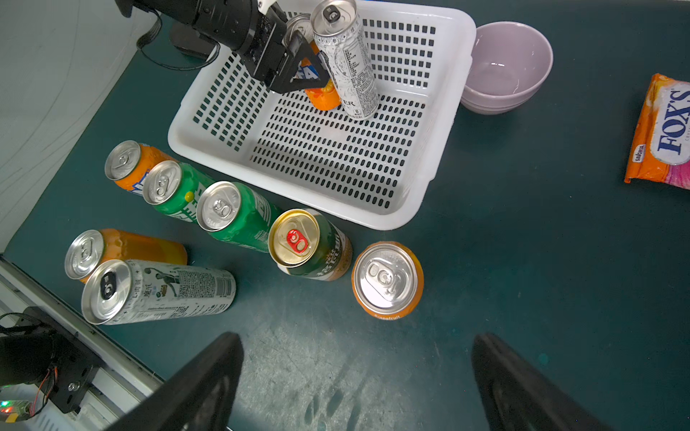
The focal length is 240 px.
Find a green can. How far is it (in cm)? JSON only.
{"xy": [235, 214], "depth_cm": 26.0}
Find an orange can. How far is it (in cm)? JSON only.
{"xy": [133, 157], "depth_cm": 31.9}
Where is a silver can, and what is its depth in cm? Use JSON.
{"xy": [133, 291], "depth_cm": 22.6}
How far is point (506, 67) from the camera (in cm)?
35.3
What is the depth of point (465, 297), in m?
0.296
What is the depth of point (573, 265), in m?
0.283
